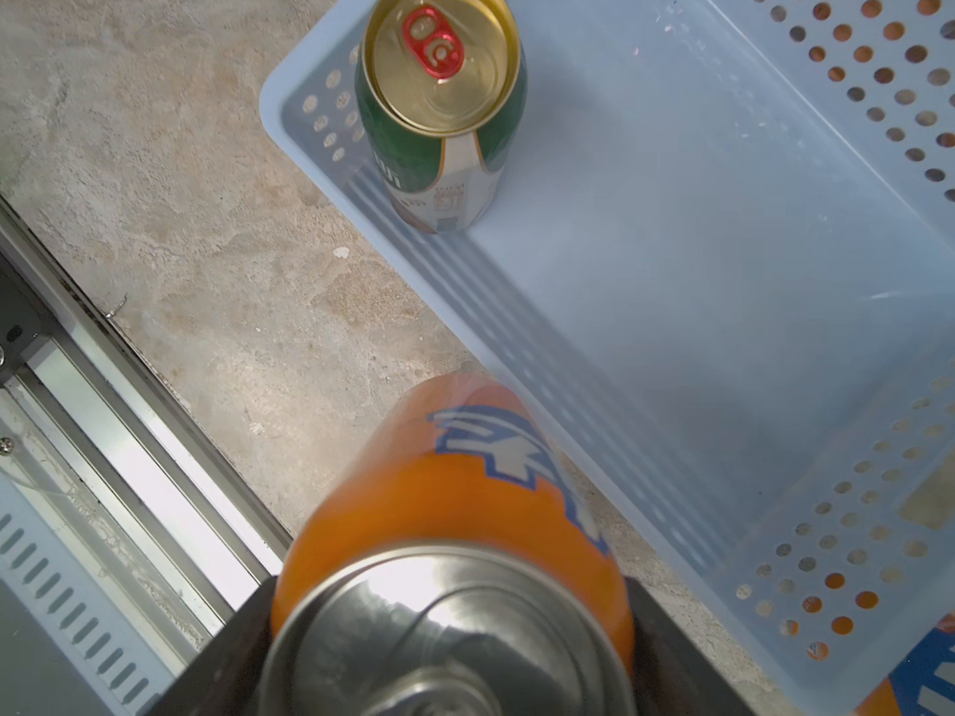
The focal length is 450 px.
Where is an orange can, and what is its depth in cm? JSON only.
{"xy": [449, 471], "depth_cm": 8.0}
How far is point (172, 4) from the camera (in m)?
0.279
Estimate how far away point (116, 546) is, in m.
0.266
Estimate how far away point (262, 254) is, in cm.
27.5
